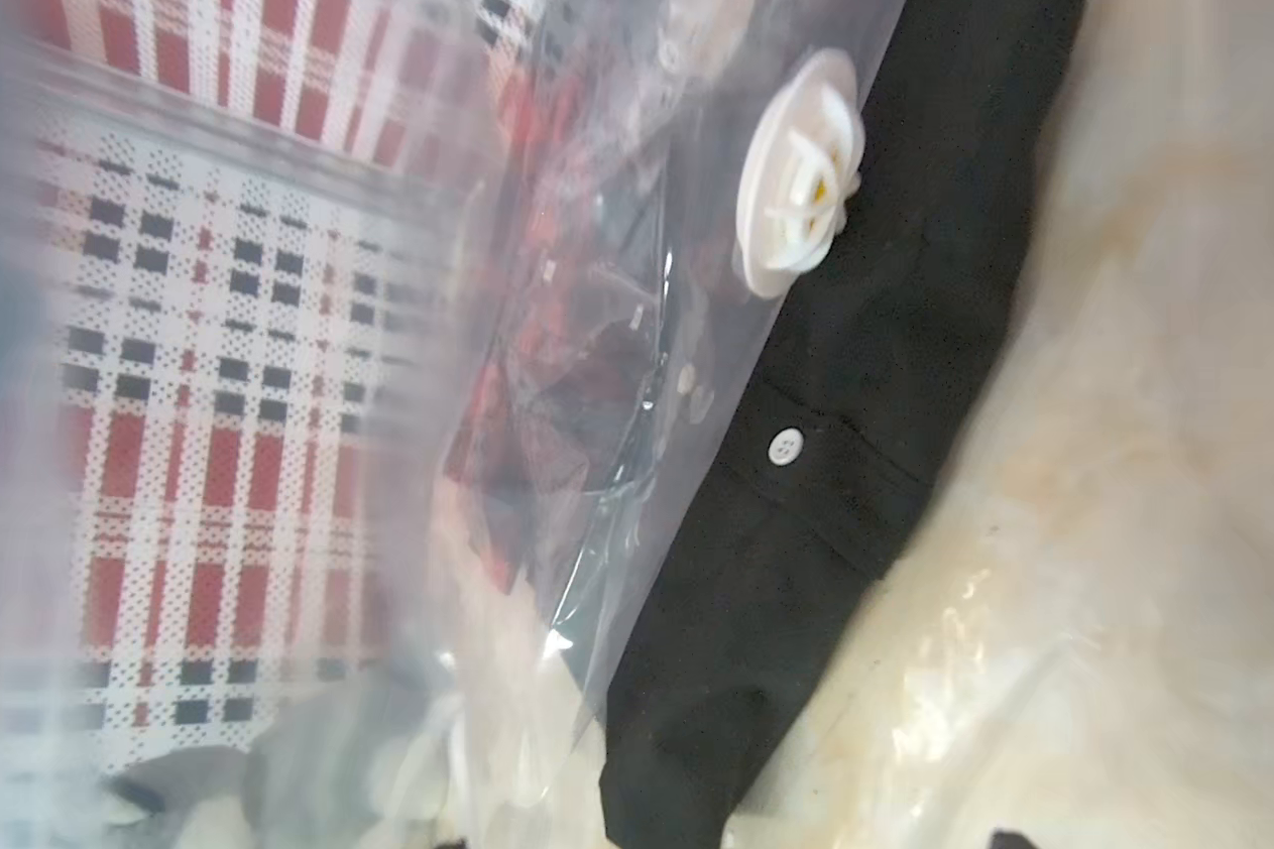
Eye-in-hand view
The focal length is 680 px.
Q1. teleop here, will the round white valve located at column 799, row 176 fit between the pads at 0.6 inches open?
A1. No

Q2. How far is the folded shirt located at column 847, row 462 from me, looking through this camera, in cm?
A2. 18.3

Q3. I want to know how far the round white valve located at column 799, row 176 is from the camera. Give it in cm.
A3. 16.3

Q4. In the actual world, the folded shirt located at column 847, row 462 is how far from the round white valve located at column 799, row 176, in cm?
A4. 6.8

